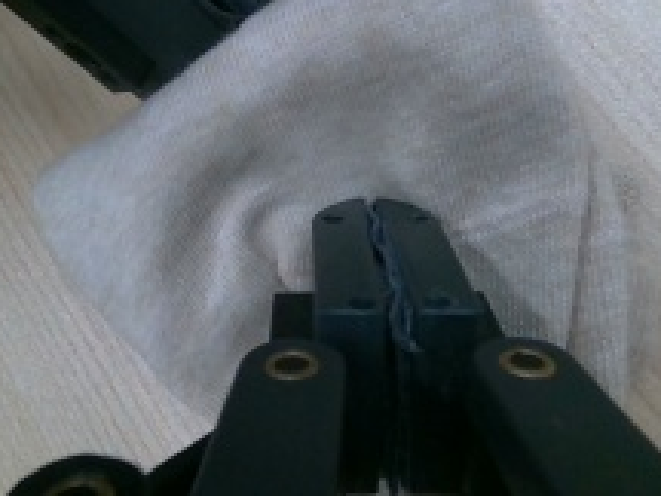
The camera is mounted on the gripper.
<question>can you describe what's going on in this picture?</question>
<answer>a black gripper with its two jaws close together is reaching over a light grey knit cloth. the cloth is lying on a pale wood-look surface with some soft wrinkles in it. part of another dark object shows in the top left corner.</answer>
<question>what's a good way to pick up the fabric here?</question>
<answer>pinch a raised fold or an edge between the fingertips and lift it slowly so it doesn't slip out.</answer>
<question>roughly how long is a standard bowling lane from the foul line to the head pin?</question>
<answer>it's about 60 feet, or a bit over 18 metres.</answer>
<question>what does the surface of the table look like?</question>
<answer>it's a pale, wood-like surface with fine streaks of grain running along it.</answer>
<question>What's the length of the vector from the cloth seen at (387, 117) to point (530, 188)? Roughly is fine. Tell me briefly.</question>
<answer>Approximately 2 cm.</answer>
